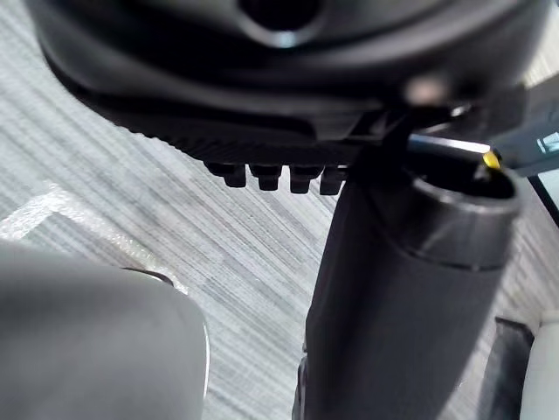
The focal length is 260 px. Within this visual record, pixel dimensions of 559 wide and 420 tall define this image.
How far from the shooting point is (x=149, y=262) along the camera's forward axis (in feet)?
1.741

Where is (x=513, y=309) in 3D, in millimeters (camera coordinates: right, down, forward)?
(924, 350, 1076)

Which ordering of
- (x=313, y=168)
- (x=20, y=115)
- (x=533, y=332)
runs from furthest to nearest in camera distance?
(x=533, y=332)
(x=20, y=115)
(x=313, y=168)

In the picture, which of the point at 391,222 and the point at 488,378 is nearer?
the point at 391,222

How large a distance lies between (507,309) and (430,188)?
137.0 centimetres

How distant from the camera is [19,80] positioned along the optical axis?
47.4cm

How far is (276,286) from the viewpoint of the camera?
648 millimetres

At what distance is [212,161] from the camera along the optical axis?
3.16 inches

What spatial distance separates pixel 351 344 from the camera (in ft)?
0.182

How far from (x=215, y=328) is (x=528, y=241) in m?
1.483

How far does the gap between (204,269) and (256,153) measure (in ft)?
1.820

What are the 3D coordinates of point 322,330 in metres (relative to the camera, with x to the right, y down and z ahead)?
(0.008, 0.025, 0.061)

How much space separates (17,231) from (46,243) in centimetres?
4.9

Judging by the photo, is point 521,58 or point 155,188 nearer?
point 521,58

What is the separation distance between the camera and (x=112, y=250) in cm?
50.6

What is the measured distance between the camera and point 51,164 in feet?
1.586

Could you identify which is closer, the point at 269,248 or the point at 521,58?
the point at 521,58

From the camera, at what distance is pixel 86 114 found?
1.697 feet

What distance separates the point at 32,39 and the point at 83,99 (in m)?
0.722

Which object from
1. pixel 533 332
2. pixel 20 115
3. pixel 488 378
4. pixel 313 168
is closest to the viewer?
pixel 313 168

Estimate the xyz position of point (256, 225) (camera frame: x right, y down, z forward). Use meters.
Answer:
(-0.086, 0.002, 0.647)

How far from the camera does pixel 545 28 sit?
0.065 m

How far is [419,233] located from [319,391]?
49mm
